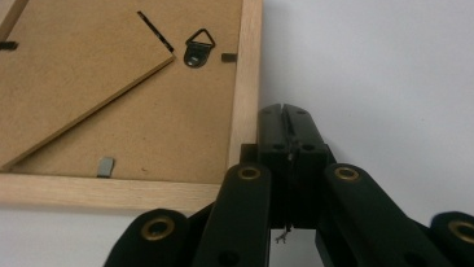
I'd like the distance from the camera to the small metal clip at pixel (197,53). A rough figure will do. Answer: I'd estimate 12cm.
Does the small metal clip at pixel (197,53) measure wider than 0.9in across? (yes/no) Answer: No.
